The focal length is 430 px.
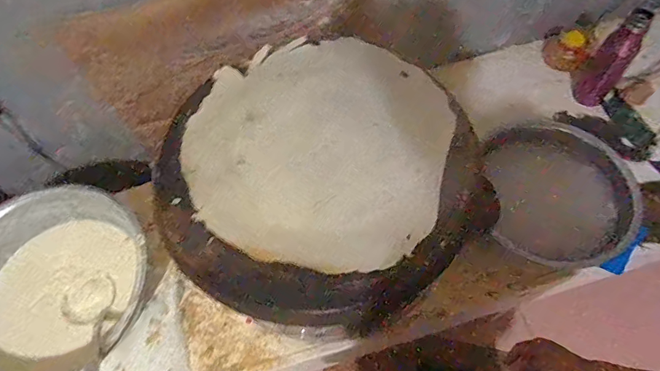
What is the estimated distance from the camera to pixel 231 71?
0.813 m

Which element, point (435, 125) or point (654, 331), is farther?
point (654, 331)

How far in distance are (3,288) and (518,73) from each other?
1347mm

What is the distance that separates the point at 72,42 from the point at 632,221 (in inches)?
48.61

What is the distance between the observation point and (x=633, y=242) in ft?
3.023

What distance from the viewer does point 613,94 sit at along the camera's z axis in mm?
1102

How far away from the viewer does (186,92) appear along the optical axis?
1.026 m

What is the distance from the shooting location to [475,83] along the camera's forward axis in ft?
4.025

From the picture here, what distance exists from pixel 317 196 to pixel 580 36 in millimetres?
833

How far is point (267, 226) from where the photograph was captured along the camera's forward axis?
25.84 inches

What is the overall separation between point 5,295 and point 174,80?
1.906 ft

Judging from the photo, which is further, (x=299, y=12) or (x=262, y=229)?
(x=299, y=12)

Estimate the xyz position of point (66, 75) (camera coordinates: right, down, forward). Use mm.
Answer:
(-566, -236, 913)

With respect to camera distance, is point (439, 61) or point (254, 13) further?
point (439, 61)

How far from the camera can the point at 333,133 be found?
2.456 ft

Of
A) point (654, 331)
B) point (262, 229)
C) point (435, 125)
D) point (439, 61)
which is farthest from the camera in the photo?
point (439, 61)

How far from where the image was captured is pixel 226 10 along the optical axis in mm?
898

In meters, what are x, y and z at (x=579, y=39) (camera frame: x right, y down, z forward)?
(0.625, -0.365, 1.067)

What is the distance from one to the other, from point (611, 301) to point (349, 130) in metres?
0.670

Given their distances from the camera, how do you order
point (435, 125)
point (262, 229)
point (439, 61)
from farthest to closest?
point (439, 61) → point (435, 125) → point (262, 229)

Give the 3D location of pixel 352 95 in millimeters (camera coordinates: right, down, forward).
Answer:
(41, -164, 780)

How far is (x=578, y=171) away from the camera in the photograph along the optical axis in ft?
3.121

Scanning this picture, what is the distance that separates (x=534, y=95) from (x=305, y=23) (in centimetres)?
67.9
